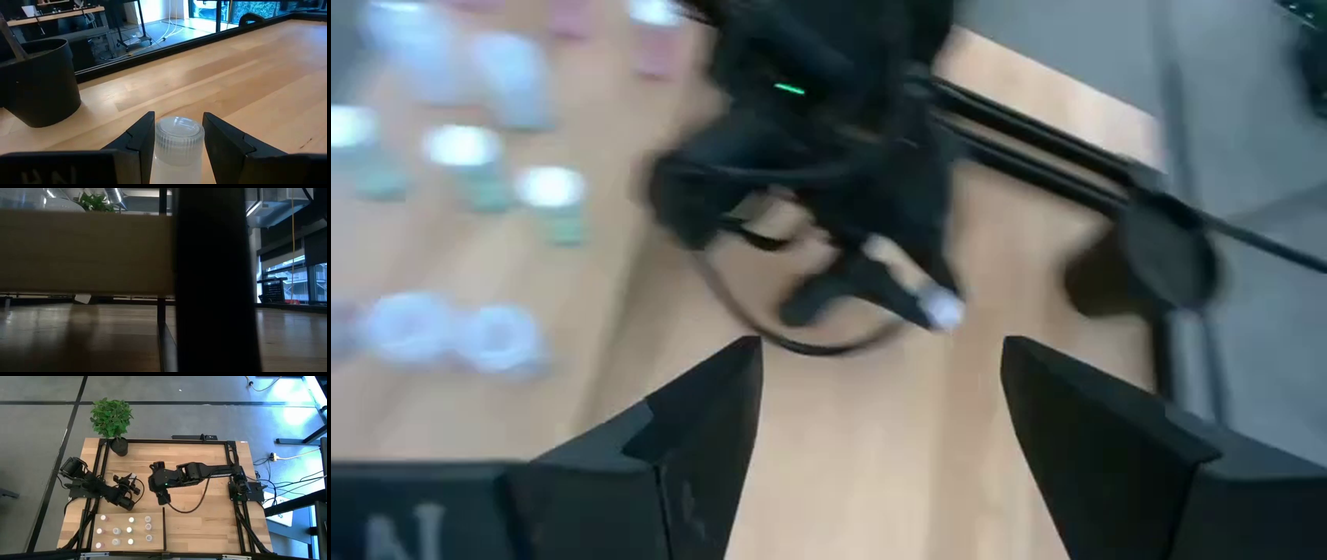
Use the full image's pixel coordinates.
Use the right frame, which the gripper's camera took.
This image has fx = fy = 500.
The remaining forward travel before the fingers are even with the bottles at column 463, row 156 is 18.8 centimeters.
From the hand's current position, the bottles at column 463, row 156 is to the left.
